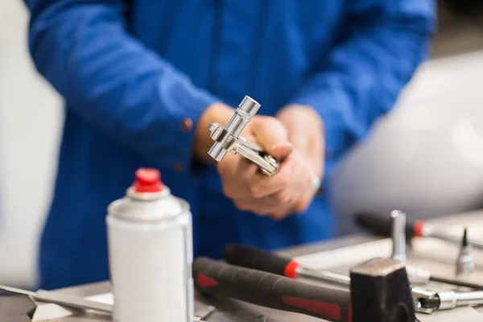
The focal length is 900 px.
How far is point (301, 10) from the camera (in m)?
1.222
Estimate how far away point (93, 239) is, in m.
1.210
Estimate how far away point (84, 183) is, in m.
1.203
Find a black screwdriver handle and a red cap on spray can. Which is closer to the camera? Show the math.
Black screwdriver handle: at (260, 260), depth ≈ 100.4 cm
Red cap on spray can: at (147, 180), depth ≈ 75.9 cm
Comparison: 75.9 < 100.4
Closer to the camera: red cap on spray can
